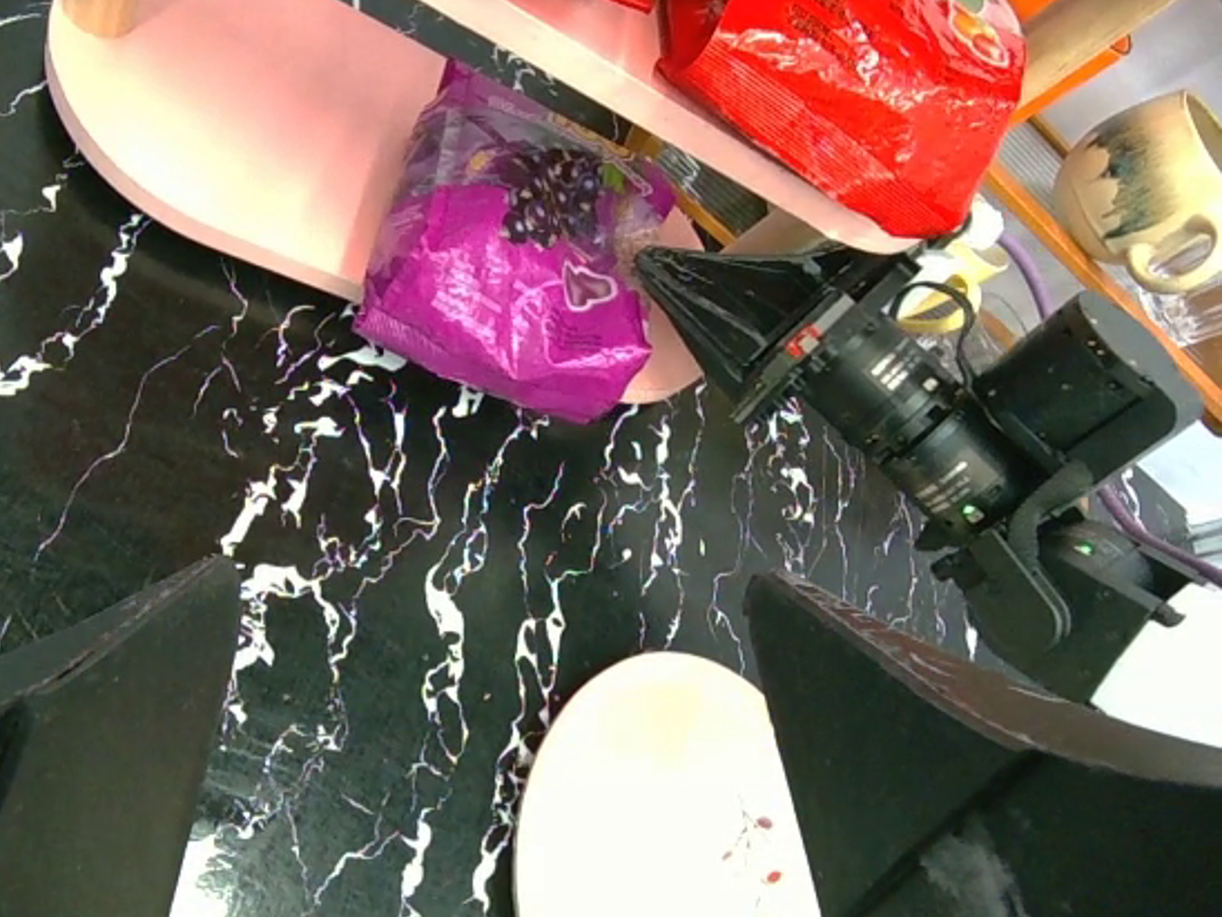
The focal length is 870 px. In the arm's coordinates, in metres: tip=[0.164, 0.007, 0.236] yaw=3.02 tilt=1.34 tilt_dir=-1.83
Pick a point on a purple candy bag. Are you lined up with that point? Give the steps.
Purple candy bag: at (516, 228)
Spot straight below the gripper: (189, 737)
Offset right in the image ≈ 0.082 m
Offset up in the image ≈ 0.211 m
Image right, in the arm's axes = (cos(yaw), sin(yaw)) = (cos(3.02), sin(3.02)) = (-0.993, 0.121)
Image up, in the arm's axes = (-sin(yaw), cos(yaw)) = (-0.121, -0.993)
Move = offset right × image right + offset up × image up = 0.082 × (-0.993, 0.121) + 0.211 × (-0.121, -0.993) = (-0.107, -0.200) m
Goal = tip + move = (0.164, 0.007) + (-0.107, -0.200) = (0.057, -0.193) m
Distance to move = √((-0.107)² + (-0.200)²) = 0.227 m
Lined up (within 0.02 m)? 0.227 ≥ 0.02, so no
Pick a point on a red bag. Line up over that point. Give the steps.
Red bag: at (857, 47)
Spot straight below the gripper: (189, 737)
Offset right in the image ≈ 0.121 m
Offset up in the image ≈ 0.197 m
Image right, in the arm's axes = (cos(yaw), sin(yaw)) = (cos(3.02), sin(3.02)) = (-0.993, 0.121)
Image up, in the arm's axes = (-sin(yaw), cos(yaw)) = (-0.121, -0.993)
Move = offset right × image right + offset up × image up = 0.121 × (-0.993, 0.121) + 0.197 × (-0.121, -0.993) = (-0.144, -0.181) m
Goal = tip + move = (0.164, 0.007) + (-0.144, -0.181) = (0.020, -0.174) m
Distance to move = √((-0.144)² + (-0.181)²) = 0.231 m
Lined up before moving (within 0.02 m)? 0.231 ≥ 0.02, so no
